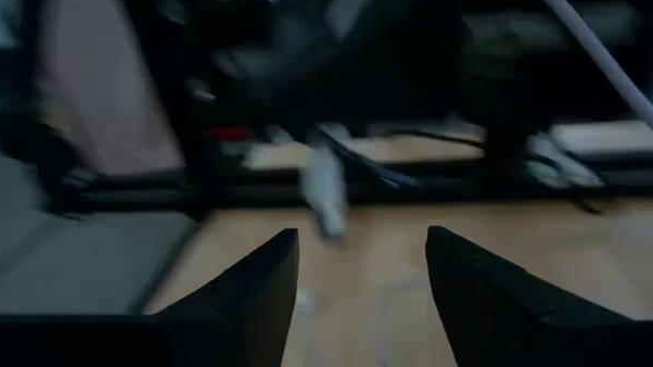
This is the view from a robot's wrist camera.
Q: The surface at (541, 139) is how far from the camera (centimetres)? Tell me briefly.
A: It's about 40.1cm away.
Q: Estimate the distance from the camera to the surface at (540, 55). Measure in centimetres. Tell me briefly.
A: 12.7cm or so.
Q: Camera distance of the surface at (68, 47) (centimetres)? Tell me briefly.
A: 177.2cm from the camera.
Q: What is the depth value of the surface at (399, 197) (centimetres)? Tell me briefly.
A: Roughly 41.8cm.
